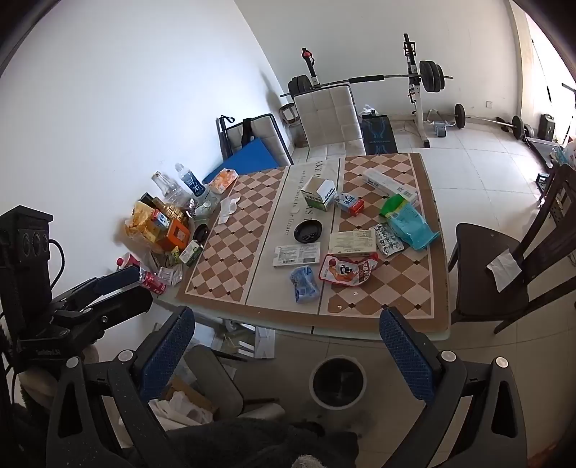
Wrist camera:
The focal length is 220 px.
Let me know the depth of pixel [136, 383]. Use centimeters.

Roughly 6.1 cm

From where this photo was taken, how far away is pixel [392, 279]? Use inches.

Roughly 20.1 in

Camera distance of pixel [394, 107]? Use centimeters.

Roughly 194.5 cm

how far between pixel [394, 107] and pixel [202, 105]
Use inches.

Roughly 80.0 in

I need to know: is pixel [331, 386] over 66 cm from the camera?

Yes

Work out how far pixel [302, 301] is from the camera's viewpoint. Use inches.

Roughly 22.7 in

